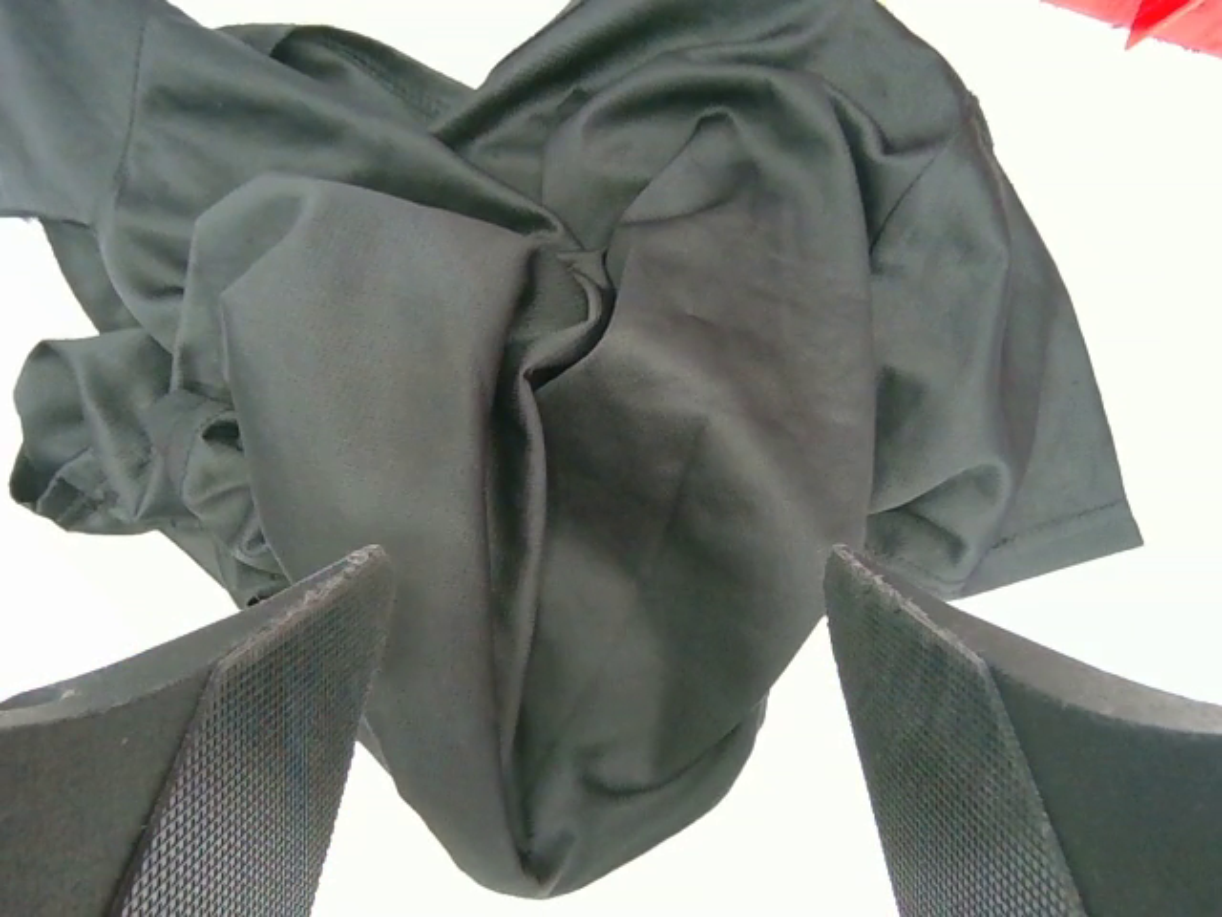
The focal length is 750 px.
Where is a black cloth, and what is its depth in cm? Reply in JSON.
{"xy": [673, 310], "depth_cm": 20.8}
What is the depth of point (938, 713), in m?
0.096
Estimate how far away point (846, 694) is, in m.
0.135
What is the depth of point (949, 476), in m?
0.227
